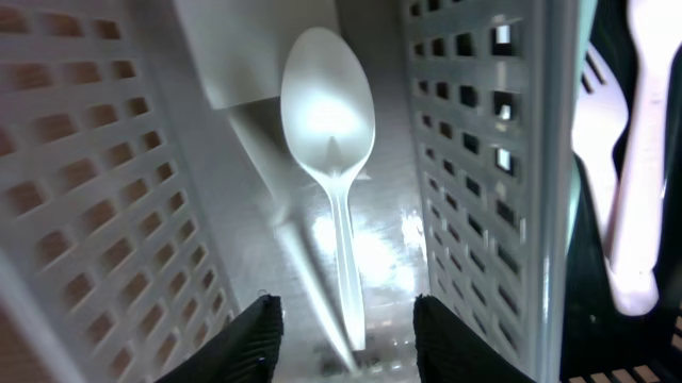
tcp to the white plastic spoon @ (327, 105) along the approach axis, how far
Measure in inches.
3.2
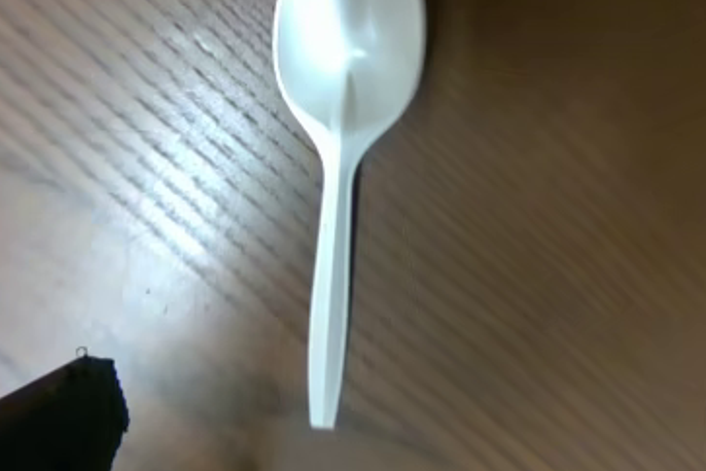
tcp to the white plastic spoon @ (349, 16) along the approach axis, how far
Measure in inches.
3.3
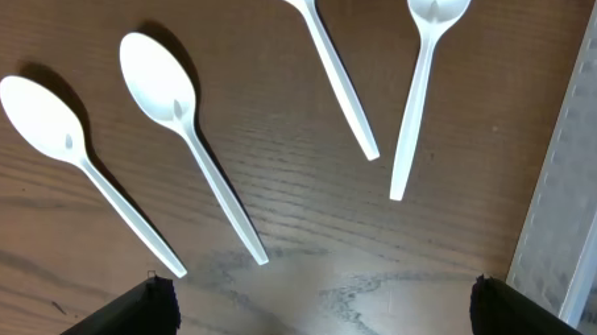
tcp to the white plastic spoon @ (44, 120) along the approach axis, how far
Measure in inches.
7.1
